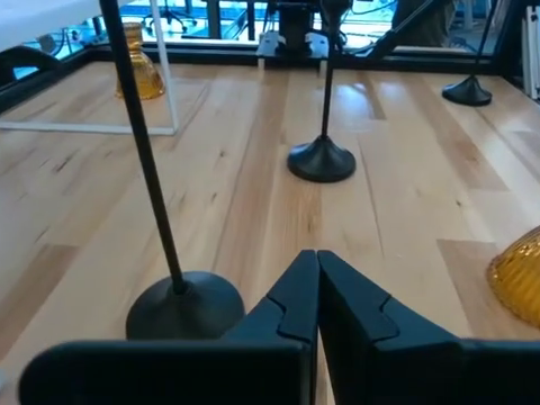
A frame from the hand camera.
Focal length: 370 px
Input: What's the sideways correction so the jaws line up with the thin black stem located at (138,113)? [mm]
Output: left: 69 millimetres
Input: Give me the side offset to the stand located at (188,307), measured from the fingertips. [mm]
Output: left: 65 millimetres
Input: At what distance from the camera does the thin black stem located at (138,113) appear? [mm]
Output: 145 millimetres
Input: How far must I push the gripper forward so the fingertips line up with the stand located at (188,307)? [mm]
Output: 78 millimetres
